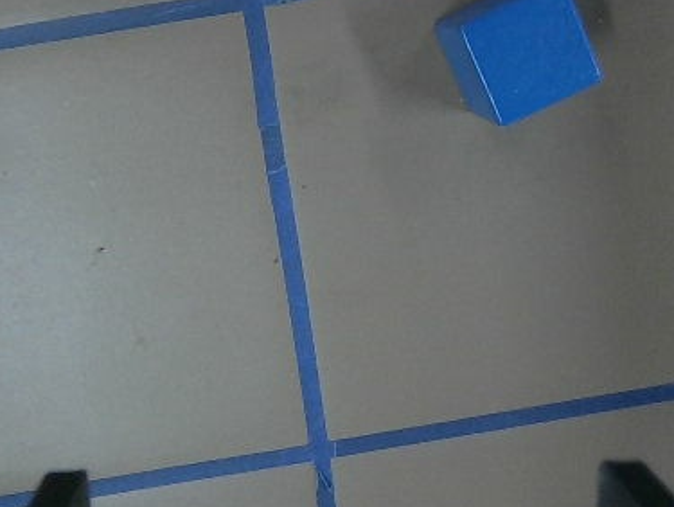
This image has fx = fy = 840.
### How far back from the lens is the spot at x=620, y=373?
I'd say 46.5 centimetres.

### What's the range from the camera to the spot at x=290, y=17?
Roughly 39.1 centimetres.

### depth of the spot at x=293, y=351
Roughly 44.0 centimetres from the viewpoint.

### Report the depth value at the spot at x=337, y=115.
Roughly 40.7 centimetres from the viewpoint.

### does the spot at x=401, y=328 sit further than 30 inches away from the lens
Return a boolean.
false

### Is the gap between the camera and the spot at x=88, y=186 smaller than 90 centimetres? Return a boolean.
true

